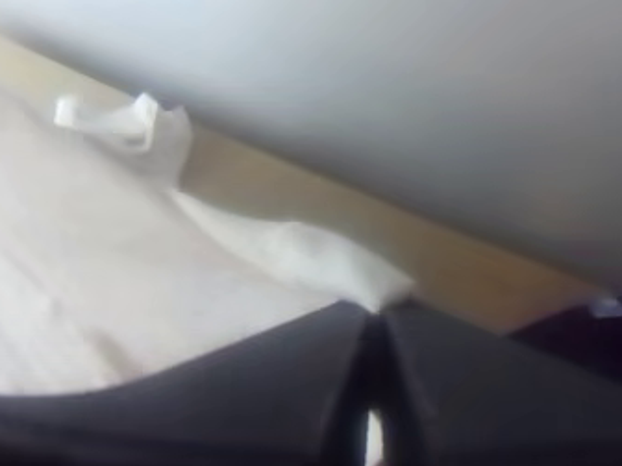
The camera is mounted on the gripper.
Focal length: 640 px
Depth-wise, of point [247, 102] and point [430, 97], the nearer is point [430, 97].
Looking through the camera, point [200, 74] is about 81.2 centimetres away.
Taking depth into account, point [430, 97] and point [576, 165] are 17.3 centimetres apart.
